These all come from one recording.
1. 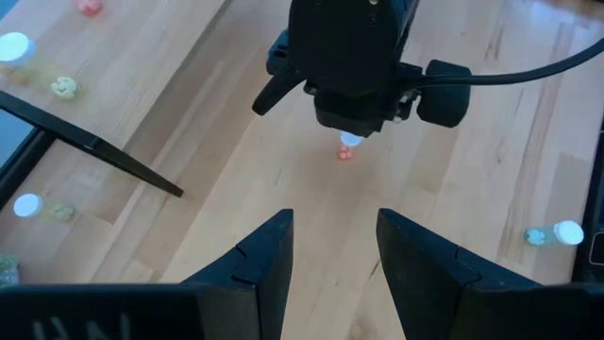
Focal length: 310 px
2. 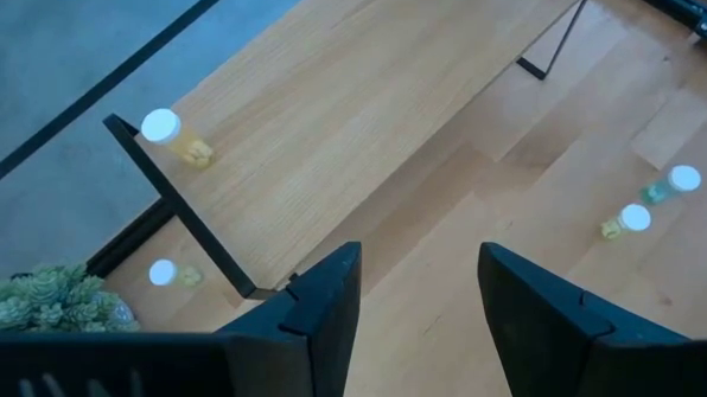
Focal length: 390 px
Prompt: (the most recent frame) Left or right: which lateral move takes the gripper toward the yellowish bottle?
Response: left

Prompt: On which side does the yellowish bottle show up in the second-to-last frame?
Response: left

